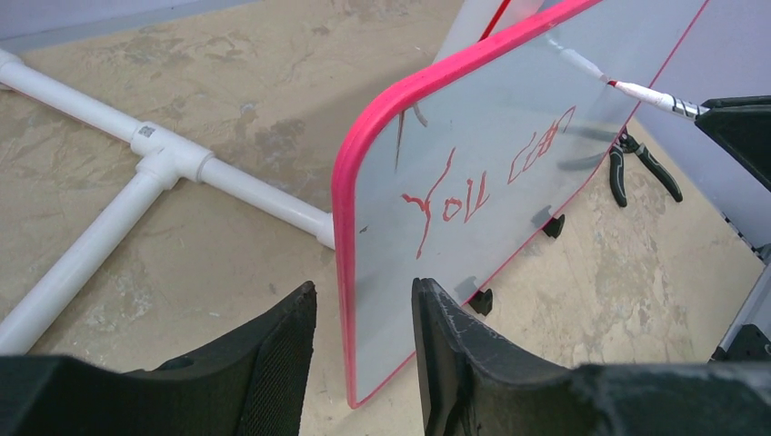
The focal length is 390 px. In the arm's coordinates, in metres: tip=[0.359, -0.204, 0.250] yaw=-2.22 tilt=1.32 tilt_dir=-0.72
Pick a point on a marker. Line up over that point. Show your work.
Marker: at (662, 100)
Where the gripper would land: (359, 298)
Error right in the image ≈ 0.190 m
Error up in the image ≈ 0.138 m
Image right, in the arm's axes = (cos(yaw), sin(yaw)) = (cos(-2.22), sin(-2.22)) = (-0.605, -0.797)
Image up, in the arm's axes = (-sin(yaw), cos(yaw)) = (0.797, -0.605)
Move = error right · image right + error up · image up = 0.190 · (-0.605, -0.797) + 0.138 · (0.797, -0.605) = (-0.005, -0.235) m
Target = tip + move = (0.359, -0.204) + (-0.005, -0.235) = (0.354, -0.439) m
Length of the move = √((-0.005)² + (-0.235)²) = 0.235 m
Lined up to begin with (within 0.02 m)? 0.235 ≥ 0.02, so no
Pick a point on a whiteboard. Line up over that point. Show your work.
Whiteboard: at (520, 115)
Where the gripper would land: (359, 298)
Error right in the image ≈ 0.065 m
Error up in the image ≈ 0.081 m
Image right, in the arm's axes = (cos(yaw), sin(yaw)) = (cos(-2.22), sin(-2.22)) = (-0.605, -0.797)
Image up, in the arm's axes = (-sin(yaw), cos(yaw)) = (0.797, -0.605)
Move = error right · image right + error up · image up = 0.065 · (-0.605, -0.797) + 0.081 · (0.797, -0.605) = (0.025, -0.101) m
Target = tip + move = (0.359, -0.204) + (0.025, -0.101) = (0.384, -0.305) m
Length of the move = √(0.025² + (-0.101)²) = 0.104 m
Lined up to begin with (within 0.02 m)? 0.104 ≥ 0.02, so no
